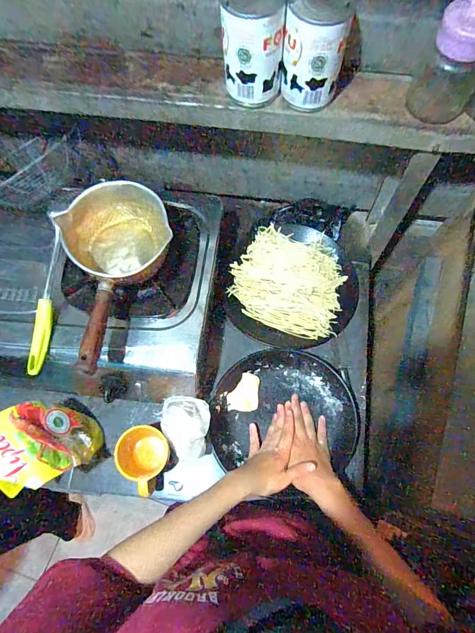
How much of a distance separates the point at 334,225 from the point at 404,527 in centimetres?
56.0

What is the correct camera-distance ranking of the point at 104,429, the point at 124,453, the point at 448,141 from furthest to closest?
the point at 104,429 → the point at 124,453 → the point at 448,141

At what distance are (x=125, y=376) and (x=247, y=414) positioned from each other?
0.715 ft

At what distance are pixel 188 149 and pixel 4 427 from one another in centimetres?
57.1

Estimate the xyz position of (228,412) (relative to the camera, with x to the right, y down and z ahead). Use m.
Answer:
(-0.015, 0.176, 0.610)

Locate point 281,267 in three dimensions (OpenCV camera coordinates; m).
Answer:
(0.089, -0.089, 0.708)

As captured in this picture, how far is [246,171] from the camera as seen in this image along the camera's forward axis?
0.736 meters

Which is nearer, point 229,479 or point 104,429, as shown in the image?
point 229,479

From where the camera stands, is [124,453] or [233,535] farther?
[124,453]

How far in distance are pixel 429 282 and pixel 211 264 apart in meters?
0.406

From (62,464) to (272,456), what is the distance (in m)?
0.313

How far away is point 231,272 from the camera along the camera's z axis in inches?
28.04

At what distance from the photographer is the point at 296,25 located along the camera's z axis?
0.430 m

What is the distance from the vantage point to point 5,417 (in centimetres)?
50.3

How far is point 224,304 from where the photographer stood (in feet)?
2.284

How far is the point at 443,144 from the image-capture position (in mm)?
514

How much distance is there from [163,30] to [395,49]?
302 mm

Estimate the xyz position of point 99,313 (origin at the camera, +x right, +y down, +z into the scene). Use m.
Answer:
(-0.191, 0.001, 0.501)

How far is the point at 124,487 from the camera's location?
61.0 cm

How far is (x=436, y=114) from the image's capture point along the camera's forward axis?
495 millimetres

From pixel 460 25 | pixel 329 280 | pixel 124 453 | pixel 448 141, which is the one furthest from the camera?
pixel 329 280

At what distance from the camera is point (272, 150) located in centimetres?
71.3

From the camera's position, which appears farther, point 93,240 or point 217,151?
point 217,151
